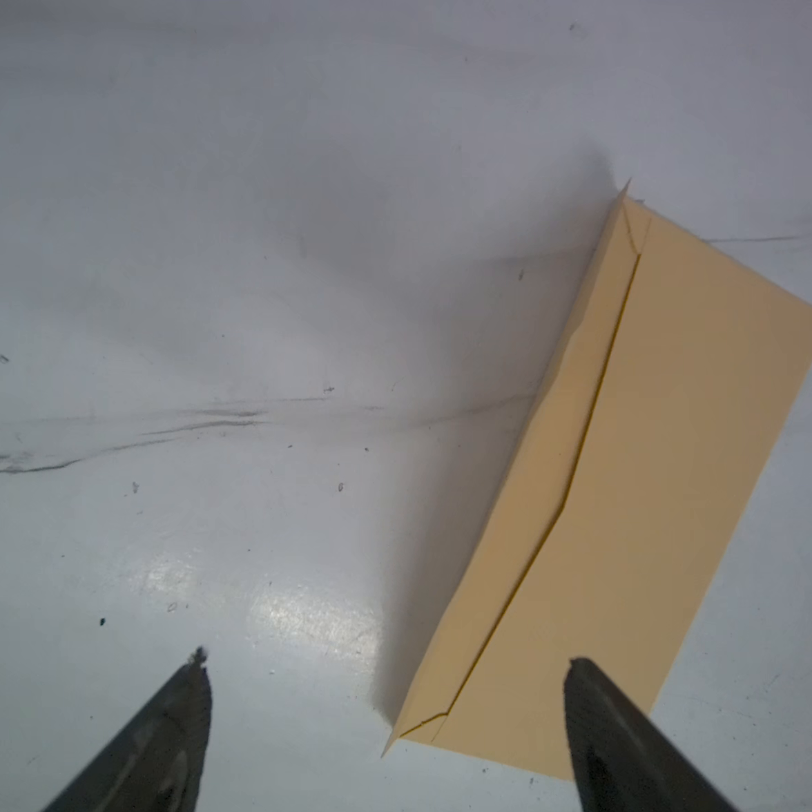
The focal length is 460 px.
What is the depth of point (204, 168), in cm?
15.3
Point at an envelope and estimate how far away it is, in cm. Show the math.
Pixel: (685, 352)
Edge pixels: (510, 764), (725, 255)
Apparent size = √((725 − 510)² + (764 − 255)²) = 553 px
Real size ≈ 22.8 cm
Depth = focal length × real size / apparent size = 460 × 22.8 / 553 = 19.0 cm
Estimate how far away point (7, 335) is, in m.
0.153
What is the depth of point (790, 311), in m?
0.197
